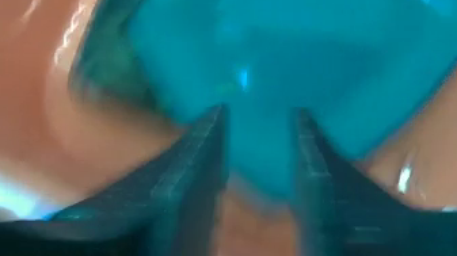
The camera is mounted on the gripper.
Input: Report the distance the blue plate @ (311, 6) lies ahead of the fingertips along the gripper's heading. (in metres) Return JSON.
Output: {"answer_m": 0.156}
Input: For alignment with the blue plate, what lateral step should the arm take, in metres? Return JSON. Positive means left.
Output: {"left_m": -0.025}
